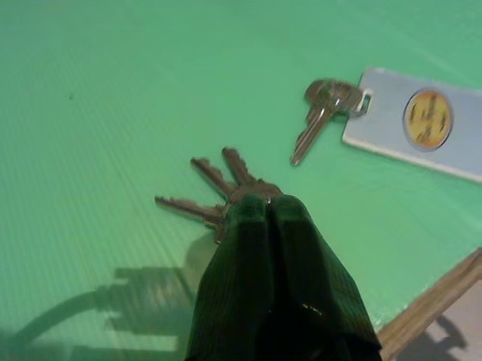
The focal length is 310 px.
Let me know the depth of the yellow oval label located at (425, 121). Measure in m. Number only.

0.149

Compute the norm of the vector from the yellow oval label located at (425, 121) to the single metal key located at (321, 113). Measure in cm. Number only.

5.1

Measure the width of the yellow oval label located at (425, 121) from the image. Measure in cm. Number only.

2.3

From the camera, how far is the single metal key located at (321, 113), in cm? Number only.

15.4

